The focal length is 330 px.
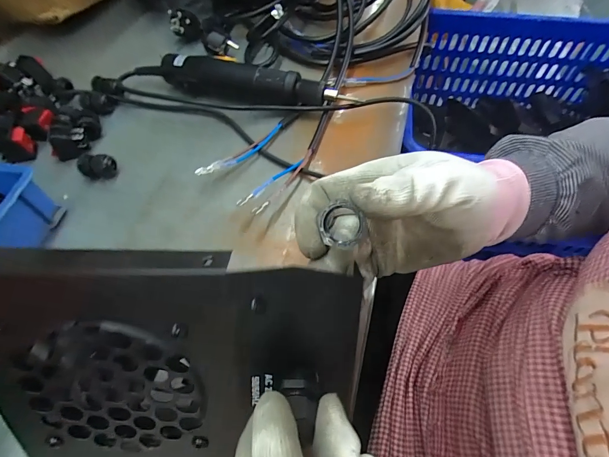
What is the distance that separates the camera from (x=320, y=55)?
447 mm

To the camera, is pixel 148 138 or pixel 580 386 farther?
pixel 148 138

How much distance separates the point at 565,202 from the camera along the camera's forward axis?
23.7cm

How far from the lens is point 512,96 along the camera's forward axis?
30.89 inches

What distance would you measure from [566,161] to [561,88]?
2.329 feet

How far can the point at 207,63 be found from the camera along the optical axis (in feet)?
1.340

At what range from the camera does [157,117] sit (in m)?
0.410

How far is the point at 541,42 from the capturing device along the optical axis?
2.255 feet

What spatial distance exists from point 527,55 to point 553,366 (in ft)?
2.433

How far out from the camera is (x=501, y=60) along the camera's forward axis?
733 mm

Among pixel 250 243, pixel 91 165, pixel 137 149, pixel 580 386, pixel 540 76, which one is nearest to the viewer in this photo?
pixel 580 386

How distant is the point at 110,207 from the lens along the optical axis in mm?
327

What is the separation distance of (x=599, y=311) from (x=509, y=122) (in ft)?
2.579

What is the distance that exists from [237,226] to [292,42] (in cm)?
30.0

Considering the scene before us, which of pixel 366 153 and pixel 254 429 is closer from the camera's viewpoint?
pixel 254 429

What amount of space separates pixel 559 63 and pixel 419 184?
81.1 cm

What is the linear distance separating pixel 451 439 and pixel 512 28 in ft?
2.529

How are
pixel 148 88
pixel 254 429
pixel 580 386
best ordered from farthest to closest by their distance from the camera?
pixel 148 88 > pixel 580 386 > pixel 254 429

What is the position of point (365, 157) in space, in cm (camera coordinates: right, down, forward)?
(8.1, -9.5, 44.0)

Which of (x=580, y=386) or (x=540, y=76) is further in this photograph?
(x=540, y=76)

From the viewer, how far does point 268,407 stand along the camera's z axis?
14.4 centimetres

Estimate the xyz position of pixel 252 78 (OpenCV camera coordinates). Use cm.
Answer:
(-6.1, -17.7, 39.2)

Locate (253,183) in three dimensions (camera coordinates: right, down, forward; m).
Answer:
(-0.054, -0.047, 0.348)
